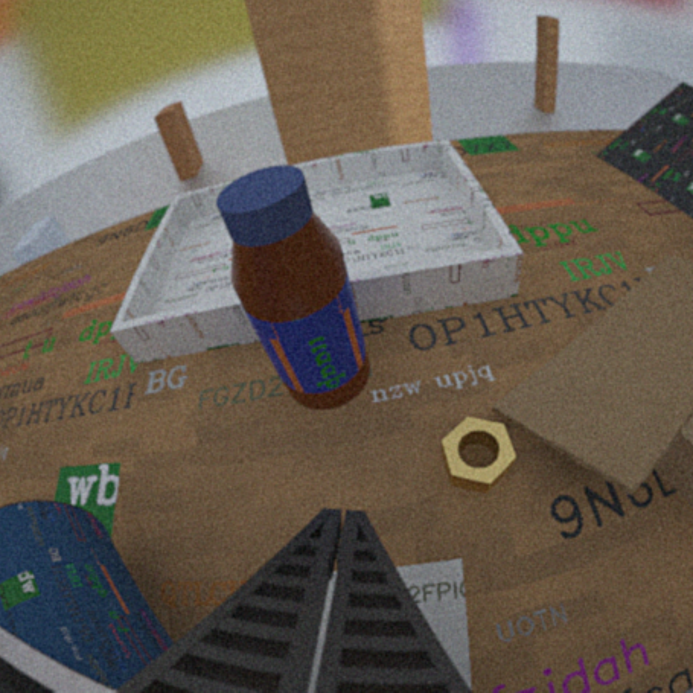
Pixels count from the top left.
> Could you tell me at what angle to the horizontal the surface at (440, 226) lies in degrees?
0°
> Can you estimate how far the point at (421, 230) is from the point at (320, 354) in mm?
134 millimetres
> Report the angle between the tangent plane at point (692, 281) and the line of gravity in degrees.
64°
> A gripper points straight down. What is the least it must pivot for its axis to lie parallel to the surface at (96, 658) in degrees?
41°
